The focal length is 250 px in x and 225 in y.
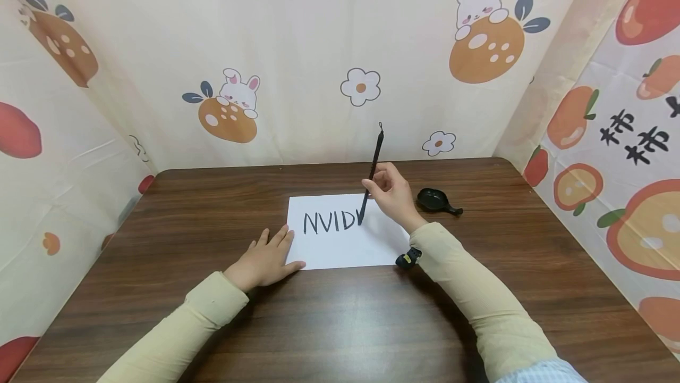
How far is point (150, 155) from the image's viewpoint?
0.659 m

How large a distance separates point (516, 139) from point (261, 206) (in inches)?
26.85

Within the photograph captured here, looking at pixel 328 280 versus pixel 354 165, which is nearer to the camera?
pixel 328 280

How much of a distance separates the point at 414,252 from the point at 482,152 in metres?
0.483

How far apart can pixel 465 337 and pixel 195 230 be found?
56.2cm

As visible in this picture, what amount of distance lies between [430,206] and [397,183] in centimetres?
18.3

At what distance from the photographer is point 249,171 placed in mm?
697

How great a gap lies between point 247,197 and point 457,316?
0.524m

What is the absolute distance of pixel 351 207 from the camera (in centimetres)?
59.1

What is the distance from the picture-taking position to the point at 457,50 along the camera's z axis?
0.493 meters

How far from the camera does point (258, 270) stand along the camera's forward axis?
0.389 m

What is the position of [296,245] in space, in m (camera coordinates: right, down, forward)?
(-0.093, 0.126, 0.520)

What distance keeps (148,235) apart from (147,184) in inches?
7.85

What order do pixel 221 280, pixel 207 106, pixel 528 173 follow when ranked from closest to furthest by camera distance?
pixel 221 280 < pixel 207 106 < pixel 528 173

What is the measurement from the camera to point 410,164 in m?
0.778

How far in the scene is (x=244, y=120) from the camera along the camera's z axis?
1.861 ft

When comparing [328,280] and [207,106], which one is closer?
[328,280]

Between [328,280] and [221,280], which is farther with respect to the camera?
[328,280]

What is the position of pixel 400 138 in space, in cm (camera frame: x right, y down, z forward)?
(16.1, -15.7, 65.2)

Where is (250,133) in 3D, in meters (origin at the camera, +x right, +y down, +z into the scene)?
(-0.218, -0.158, 0.598)

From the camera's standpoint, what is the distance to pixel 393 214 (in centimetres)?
43.6

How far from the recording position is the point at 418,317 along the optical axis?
1.380 feet

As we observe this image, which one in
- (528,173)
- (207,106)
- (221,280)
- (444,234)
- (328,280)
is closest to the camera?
(221,280)
